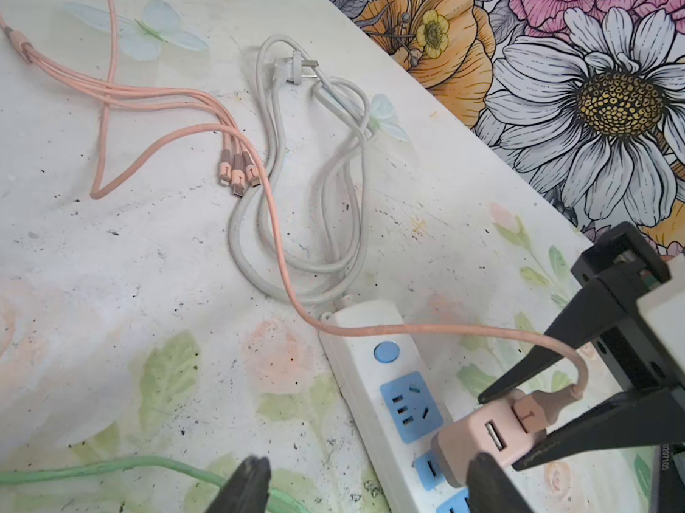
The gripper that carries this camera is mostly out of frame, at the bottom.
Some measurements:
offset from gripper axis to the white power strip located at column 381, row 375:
right 10 mm, down 92 mm
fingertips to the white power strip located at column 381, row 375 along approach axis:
131 mm
